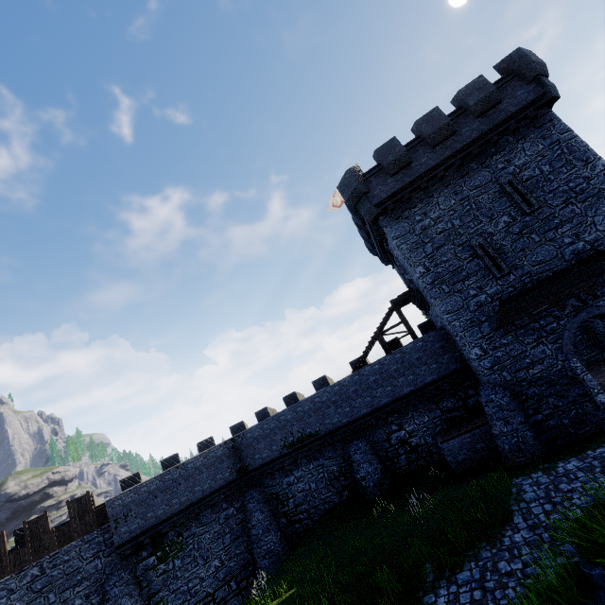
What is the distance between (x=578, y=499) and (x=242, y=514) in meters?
18.9

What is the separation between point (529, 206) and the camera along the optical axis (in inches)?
588

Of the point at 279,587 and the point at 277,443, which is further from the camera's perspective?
the point at 277,443

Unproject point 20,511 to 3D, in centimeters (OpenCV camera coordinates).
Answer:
(-7043, 5226, 7550)

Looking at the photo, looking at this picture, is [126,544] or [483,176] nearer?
[483,176]

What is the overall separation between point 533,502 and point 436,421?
8.23 metres

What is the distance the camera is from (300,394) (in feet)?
85.3

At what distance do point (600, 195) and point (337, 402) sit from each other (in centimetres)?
1733

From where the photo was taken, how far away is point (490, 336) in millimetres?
14758

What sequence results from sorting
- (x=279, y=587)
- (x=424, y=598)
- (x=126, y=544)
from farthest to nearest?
(x=126, y=544)
(x=279, y=587)
(x=424, y=598)

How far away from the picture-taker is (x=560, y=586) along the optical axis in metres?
5.69

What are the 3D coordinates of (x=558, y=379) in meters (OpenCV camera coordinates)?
(11.44, 3.45, 13.54)

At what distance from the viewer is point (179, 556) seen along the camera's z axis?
18.6 m

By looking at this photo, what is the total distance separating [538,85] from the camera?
50.1 feet

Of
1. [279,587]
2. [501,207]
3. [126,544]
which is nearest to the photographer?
[279,587]

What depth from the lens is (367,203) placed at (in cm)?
1744

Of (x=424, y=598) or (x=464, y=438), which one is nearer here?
(x=424, y=598)

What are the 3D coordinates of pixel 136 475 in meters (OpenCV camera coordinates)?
(-12.49, 13.05, 22.77)

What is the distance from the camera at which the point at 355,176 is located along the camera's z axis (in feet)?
58.1

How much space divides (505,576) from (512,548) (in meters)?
1.10

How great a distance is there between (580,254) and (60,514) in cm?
11656

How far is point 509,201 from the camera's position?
50.4 ft

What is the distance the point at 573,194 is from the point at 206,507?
1086 inches
